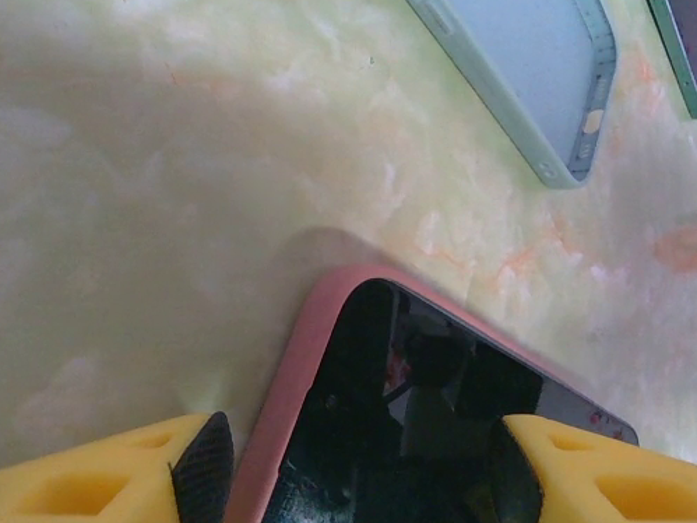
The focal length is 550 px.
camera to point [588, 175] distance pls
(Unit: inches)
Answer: 7.4 inches
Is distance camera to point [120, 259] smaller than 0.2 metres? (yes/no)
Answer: yes
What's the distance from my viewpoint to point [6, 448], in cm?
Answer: 8.0 centimetres
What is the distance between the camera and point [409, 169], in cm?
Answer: 13.9 centimetres
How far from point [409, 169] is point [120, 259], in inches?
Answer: 3.0 inches
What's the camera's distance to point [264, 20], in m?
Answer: 0.109 metres
